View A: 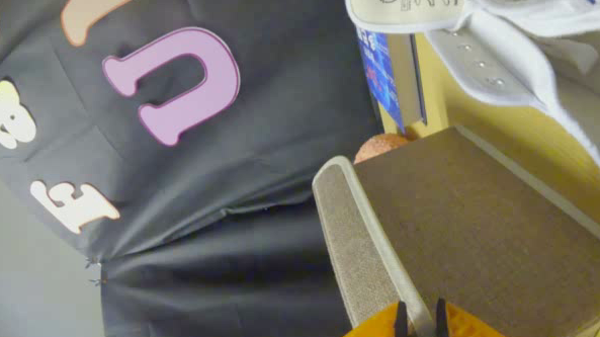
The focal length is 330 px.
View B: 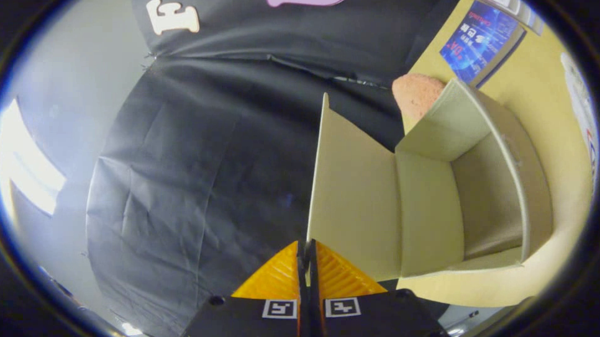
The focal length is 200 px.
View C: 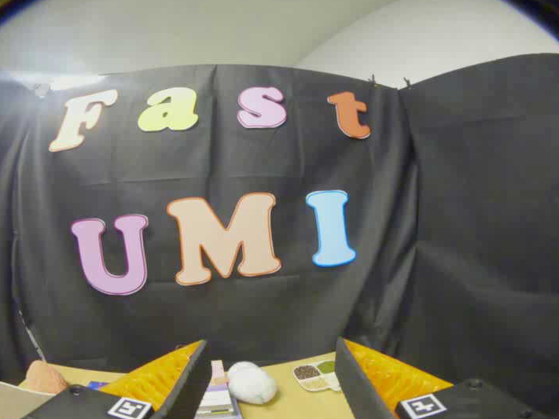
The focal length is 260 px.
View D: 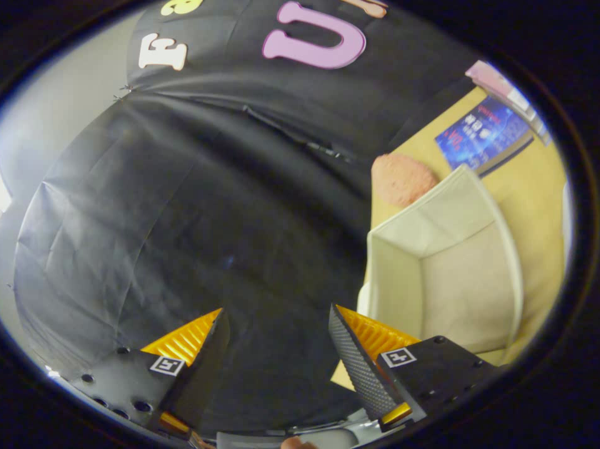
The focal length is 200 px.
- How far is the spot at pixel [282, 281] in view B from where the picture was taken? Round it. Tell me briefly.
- 0.09 m from the camera.
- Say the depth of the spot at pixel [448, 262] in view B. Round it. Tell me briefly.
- Looks like 0.23 m.
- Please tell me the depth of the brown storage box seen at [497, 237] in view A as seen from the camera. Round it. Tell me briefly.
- Maybe 0.18 m.
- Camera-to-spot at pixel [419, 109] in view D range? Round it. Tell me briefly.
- It's about 0.52 m away.
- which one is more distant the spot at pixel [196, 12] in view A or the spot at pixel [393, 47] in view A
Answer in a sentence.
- The spot at pixel [196, 12] in view A is the more distant one.
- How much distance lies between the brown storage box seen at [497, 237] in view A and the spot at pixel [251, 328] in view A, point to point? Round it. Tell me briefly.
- 0.76 m
